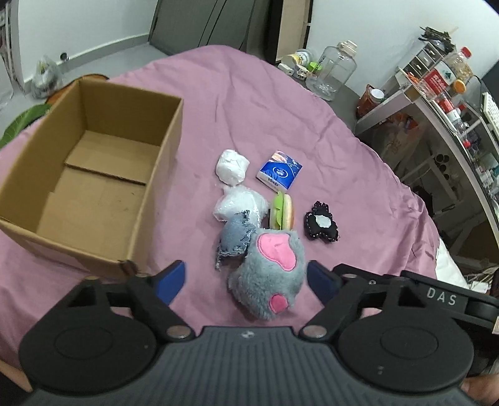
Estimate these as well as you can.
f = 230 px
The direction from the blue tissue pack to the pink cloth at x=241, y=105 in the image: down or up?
up
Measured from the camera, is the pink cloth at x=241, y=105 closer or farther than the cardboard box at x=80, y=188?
farther
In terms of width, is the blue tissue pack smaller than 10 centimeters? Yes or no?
yes
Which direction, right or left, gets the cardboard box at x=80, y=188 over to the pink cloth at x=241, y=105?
right
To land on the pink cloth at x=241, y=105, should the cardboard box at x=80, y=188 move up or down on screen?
up
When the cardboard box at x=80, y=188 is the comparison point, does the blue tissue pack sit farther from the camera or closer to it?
farther
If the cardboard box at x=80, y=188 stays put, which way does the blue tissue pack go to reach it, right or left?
left
